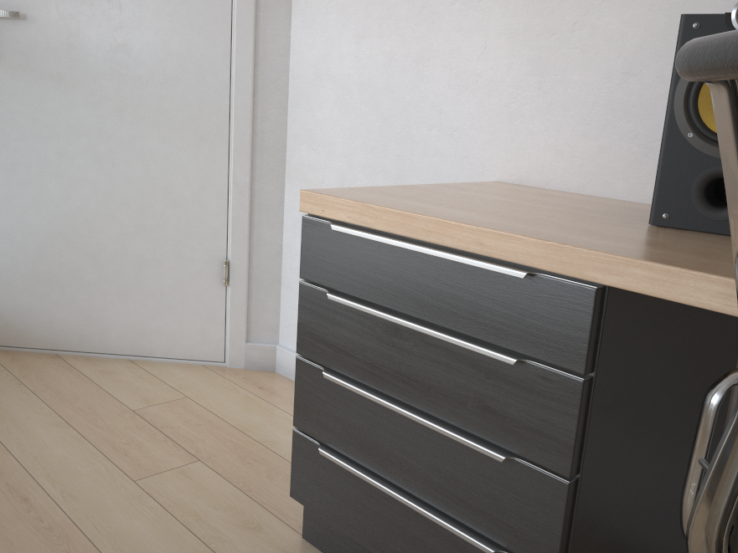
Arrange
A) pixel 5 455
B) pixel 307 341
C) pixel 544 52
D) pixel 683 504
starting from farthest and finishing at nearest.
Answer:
pixel 5 455, pixel 544 52, pixel 307 341, pixel 683 504

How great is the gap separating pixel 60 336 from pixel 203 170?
77cm

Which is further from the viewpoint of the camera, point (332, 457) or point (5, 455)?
point (5, 455)

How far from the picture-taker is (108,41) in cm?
231

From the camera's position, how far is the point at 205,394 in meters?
2.30

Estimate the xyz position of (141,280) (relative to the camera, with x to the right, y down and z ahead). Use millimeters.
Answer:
(-762, 14, 2484)

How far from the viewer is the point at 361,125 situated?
6.91 ft

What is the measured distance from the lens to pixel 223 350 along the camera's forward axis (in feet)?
8.30

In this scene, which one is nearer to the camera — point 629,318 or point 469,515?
point 629,318

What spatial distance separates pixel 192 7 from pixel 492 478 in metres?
1.77

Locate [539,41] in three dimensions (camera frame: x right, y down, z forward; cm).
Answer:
(38, -52, 166)

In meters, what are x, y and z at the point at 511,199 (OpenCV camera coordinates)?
(0.28, -0.15, 1.45)

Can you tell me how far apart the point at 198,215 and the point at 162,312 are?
362 mm

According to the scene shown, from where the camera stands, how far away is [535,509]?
3.53ft

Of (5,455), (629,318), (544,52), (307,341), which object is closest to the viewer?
(629,318)

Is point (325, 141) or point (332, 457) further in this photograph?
point (325, 141)

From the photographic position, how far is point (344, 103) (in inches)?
84.5

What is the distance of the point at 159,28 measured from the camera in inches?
90.3

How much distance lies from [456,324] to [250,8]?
152 centimetres

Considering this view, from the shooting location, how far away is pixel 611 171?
157cm

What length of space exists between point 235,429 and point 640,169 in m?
1.26

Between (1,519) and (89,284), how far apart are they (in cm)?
105

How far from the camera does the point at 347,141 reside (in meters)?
2.16
